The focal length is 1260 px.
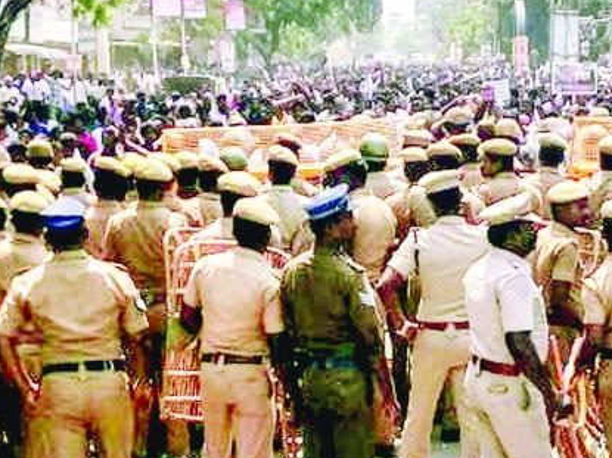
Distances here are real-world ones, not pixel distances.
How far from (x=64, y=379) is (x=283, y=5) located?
6323 centimetres

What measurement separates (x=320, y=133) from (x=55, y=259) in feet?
29.6

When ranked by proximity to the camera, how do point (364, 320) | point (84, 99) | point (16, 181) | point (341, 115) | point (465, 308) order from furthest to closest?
1. point (84, 99)
2. point (341, 115)
3. point (16, 181)
4. point (465, 308)
5. point (364, 320)

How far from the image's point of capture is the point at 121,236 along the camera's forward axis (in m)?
8.15

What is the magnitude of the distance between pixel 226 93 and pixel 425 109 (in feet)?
37.0

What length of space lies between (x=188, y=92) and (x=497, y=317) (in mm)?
39247

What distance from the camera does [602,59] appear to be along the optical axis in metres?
71.7

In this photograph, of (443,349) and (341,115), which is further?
(341,115)

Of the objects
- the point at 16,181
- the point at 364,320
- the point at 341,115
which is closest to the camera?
the point at 364,320

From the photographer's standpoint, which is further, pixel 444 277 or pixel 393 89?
pixel 393 89

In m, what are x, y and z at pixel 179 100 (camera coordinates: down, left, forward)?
(-2.90, 2.86, 28.90)

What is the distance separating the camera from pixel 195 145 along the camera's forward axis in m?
13.6

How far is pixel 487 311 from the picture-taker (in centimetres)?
580

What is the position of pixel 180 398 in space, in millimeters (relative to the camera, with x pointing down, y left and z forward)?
(989, 728, 7370)

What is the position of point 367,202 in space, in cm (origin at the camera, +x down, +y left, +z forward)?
(-17, -41, 826)

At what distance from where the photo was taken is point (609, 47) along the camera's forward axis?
71.7 meters

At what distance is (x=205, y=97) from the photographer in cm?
2958

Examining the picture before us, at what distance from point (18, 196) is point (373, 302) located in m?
2.44

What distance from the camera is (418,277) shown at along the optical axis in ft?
22.7

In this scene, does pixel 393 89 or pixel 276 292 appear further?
pixel 393 89

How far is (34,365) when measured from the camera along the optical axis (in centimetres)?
718

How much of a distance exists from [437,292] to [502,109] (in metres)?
16.4

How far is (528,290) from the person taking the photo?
5.67 m
